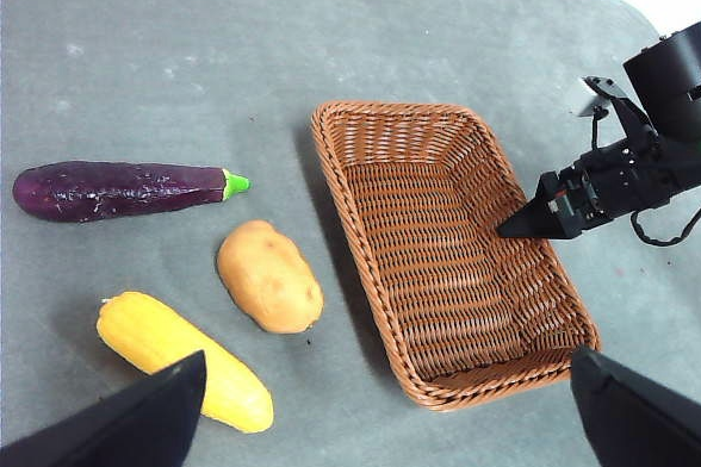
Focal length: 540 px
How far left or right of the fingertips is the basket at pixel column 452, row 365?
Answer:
Right by 0.053 m
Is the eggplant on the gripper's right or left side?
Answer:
Left
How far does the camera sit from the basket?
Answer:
~0.462 m
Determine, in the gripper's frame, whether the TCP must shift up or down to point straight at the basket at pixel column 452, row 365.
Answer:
Down
